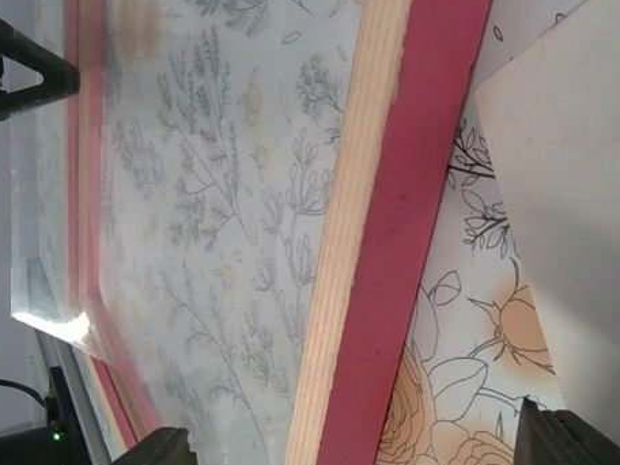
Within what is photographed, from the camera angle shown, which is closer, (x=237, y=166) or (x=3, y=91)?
(x=237, y=166)

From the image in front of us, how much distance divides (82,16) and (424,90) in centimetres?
35.1

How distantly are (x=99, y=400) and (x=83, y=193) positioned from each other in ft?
0.52

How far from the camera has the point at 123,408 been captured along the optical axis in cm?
37.2

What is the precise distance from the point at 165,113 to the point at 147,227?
6.8 cm

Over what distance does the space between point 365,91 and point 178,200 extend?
0.573ft

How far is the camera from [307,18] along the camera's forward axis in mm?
169

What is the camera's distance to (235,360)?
0.23 m

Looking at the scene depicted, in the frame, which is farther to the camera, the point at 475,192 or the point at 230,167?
the point at 230,167

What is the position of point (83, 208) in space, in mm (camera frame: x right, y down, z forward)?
(-165, -17, 435)

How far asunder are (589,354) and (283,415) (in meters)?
0.12

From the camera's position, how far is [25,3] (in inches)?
25.01

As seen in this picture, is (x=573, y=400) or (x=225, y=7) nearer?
(x=573, y=400)

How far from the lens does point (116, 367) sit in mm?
395

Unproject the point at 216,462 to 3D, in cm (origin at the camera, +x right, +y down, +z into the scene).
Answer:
(-4.1, 10.1, 25.5)

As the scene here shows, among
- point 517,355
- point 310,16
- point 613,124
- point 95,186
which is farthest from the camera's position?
point 95,186

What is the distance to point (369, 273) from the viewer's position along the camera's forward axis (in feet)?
0.41

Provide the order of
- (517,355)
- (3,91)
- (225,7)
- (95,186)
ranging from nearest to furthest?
(517,355) → (225,7) → (3,91) → (95,186)

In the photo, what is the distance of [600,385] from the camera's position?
0.309 feet

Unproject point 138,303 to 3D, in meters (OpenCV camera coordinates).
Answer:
(-0.101, 0.042, 0.348)

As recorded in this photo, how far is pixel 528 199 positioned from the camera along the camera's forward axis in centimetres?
10.4

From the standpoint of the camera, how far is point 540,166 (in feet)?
0.34

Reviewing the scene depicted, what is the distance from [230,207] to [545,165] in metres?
0.14
